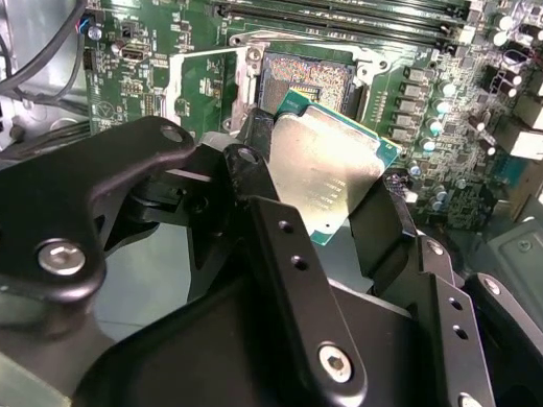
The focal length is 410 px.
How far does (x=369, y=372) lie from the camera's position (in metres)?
0.075

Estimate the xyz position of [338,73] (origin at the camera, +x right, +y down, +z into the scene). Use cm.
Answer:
(4.4, -8.4, 26.1)

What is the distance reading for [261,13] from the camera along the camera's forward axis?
242 mm

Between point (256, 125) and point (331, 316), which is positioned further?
point (256, 125)

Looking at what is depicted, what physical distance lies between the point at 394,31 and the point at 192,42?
0.125 metres

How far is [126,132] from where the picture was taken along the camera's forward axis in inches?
3.93

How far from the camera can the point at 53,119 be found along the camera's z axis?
0.308 m

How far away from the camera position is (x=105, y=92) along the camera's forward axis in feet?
0.909

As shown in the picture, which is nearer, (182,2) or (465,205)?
(182,2)

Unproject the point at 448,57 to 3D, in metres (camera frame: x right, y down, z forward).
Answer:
(0.113, -0.093, 0.254)

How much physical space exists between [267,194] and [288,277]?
3.1 centimetres

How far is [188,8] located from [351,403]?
0.799 ft

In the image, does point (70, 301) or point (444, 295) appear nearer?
point (70, 301)

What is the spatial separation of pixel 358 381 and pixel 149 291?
19.0cm

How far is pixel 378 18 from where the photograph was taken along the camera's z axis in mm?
241

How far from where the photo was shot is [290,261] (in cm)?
8.1

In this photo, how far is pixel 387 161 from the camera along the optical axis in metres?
0.144
